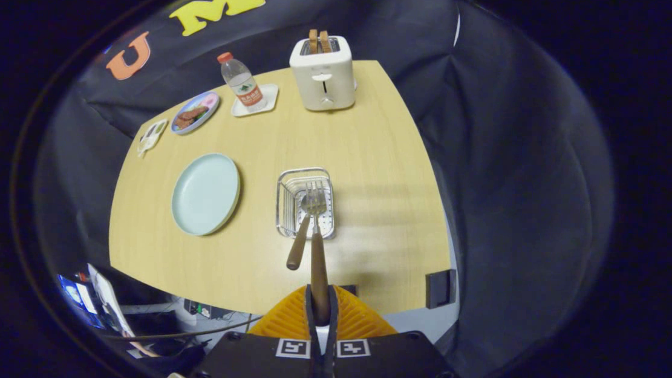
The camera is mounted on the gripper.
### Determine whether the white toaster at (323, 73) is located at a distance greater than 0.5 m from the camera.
No.

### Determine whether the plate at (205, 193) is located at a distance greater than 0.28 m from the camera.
Yes.

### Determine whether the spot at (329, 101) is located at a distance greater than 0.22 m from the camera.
Yes.

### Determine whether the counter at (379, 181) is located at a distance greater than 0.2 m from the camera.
Yes.

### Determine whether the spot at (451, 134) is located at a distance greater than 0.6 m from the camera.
Yes.

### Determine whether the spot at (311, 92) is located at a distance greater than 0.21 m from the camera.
Yes.

